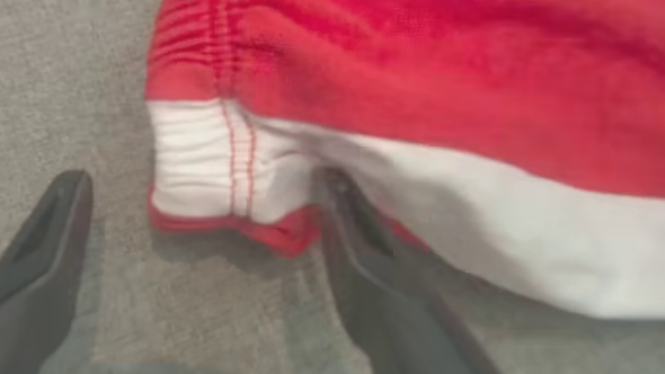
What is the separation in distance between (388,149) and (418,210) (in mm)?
15

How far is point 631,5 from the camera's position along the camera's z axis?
127 mm

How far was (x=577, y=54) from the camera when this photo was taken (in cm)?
12.3

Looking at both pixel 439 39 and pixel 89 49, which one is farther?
pixel 89 49

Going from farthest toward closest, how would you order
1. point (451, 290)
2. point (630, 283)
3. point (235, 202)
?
point (451, 290) > point (630, 283) > point (235, 202)

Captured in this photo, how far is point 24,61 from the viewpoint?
12.7 centimetres

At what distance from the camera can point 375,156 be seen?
0.100m

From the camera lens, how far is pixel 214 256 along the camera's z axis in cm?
12.8

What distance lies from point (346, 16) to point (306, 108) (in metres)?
0.020

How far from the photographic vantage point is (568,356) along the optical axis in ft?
0.497

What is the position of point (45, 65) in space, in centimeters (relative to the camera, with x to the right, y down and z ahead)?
(-7.2, -3.0, 12.9)

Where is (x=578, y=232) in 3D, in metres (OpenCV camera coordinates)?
(0.044, 0.008, 0.116)

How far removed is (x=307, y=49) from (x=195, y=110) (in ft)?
0.073

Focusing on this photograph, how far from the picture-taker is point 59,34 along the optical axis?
5.23 inches

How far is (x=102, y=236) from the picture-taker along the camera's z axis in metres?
0.120

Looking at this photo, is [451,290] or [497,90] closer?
[497,90]

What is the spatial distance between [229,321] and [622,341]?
3.85 inches

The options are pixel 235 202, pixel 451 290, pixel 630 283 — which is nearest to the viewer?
pixel 235 202

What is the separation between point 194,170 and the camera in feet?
0.315

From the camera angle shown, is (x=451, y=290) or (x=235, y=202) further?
(x=451, y=290)

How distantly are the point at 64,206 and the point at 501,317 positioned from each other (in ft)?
0.345

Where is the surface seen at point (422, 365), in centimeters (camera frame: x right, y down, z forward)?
(1.0, 2.1, 7.4)

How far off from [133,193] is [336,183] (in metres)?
0.051
